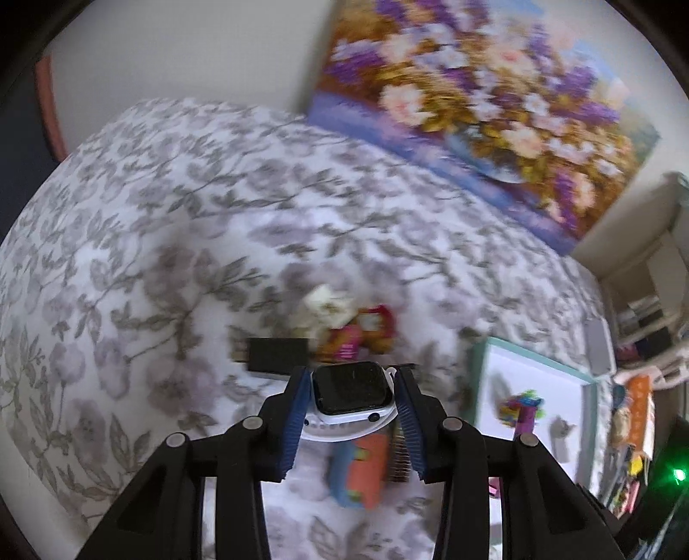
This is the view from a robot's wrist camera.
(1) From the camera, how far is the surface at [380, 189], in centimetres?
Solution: 34.6 centimetres.
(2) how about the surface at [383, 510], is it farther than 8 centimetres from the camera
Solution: Yes.
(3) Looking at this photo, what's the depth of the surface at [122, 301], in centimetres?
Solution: 19.8 centimetres.
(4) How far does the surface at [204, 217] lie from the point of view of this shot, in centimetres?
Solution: 26.1 centimetres.
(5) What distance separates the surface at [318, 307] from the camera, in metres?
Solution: 0.207 metres.
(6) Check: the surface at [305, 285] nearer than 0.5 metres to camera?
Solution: Yes.
